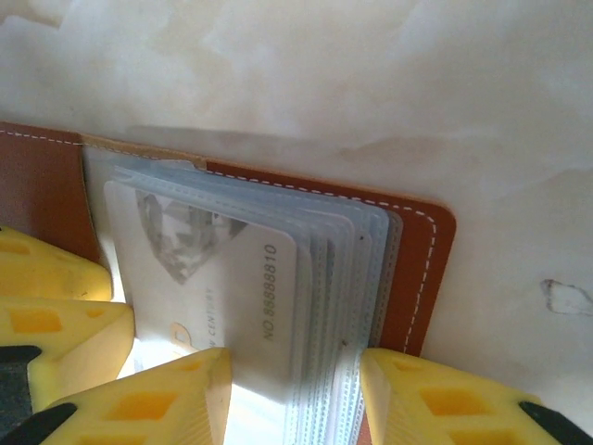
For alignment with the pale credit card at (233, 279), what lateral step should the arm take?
1.5 centimeters to the left
